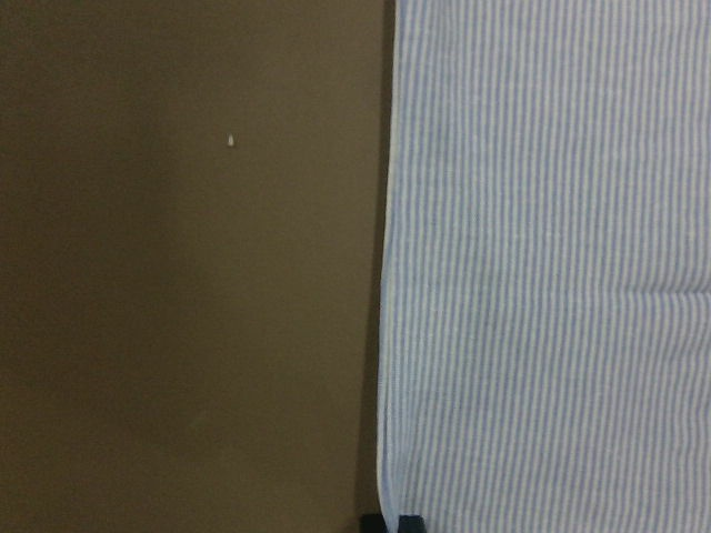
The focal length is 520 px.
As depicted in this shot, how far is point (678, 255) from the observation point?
15.0 cm

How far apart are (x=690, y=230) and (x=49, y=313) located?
190 mm

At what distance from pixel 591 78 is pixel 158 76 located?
0.12m

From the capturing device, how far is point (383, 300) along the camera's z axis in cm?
15.3

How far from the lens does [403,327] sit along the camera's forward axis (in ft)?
0.50

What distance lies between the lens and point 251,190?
0.497 ft

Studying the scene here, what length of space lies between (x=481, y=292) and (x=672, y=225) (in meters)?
0.06

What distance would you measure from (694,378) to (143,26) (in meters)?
0.19

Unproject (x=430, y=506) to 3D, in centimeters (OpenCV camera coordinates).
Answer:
(2.3, 7.2, 15.7)

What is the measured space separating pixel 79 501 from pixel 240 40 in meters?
0.15

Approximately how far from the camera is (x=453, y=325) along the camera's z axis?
15.4cm

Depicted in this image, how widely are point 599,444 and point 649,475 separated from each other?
1.8 cm

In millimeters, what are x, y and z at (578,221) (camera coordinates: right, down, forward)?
(65, -14, 151)

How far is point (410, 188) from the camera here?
151 mm

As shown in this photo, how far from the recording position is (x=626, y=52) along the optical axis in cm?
14.8

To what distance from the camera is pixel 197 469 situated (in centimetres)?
15.6

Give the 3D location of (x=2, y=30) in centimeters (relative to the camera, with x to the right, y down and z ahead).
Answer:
(-10.3, -7.0, 14.9)

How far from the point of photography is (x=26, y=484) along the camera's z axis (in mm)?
156
